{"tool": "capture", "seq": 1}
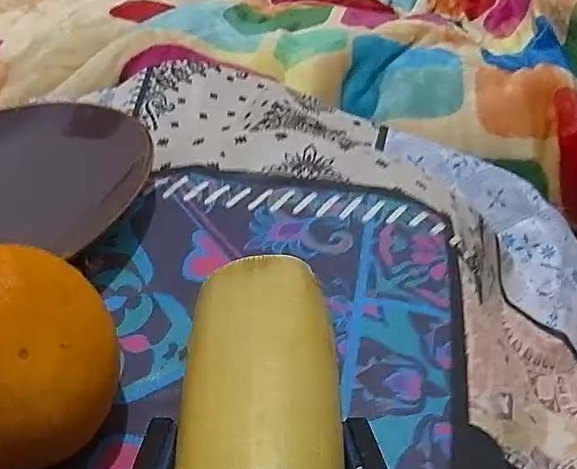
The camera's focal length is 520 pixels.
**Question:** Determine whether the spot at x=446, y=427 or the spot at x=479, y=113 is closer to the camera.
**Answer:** spot at x=446, y=427

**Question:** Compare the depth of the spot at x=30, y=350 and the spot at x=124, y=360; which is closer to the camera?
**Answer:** spot at x=30, y=350

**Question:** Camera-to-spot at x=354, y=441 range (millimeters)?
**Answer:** 101

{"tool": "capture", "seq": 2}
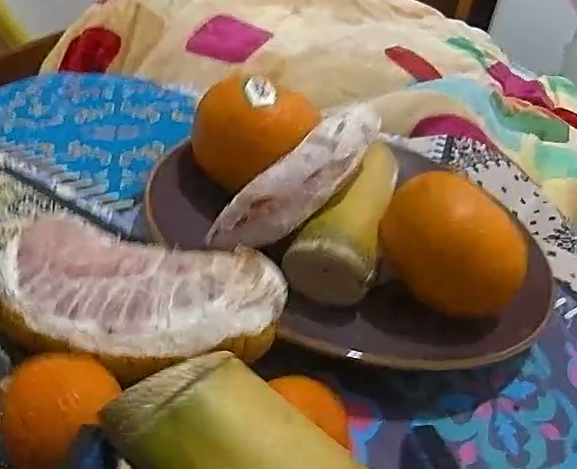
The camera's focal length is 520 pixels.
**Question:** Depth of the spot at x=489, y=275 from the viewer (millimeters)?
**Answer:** 182

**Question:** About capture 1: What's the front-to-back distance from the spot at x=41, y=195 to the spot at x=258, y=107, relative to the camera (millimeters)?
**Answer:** 150

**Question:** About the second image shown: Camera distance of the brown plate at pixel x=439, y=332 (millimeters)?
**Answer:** 198

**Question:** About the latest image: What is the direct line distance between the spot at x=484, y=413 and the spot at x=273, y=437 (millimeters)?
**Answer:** 117

